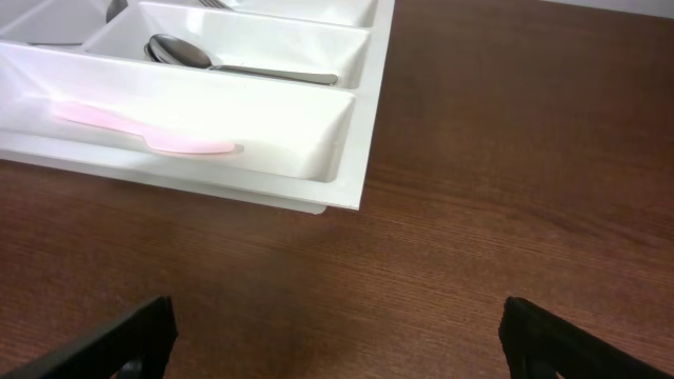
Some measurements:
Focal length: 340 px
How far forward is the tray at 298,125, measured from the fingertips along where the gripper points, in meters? Around 0.219 m forward.
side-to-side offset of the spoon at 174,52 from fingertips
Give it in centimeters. Maybe 15.8 cm to the left.
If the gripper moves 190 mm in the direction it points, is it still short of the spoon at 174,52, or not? yes
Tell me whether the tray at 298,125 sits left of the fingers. yes
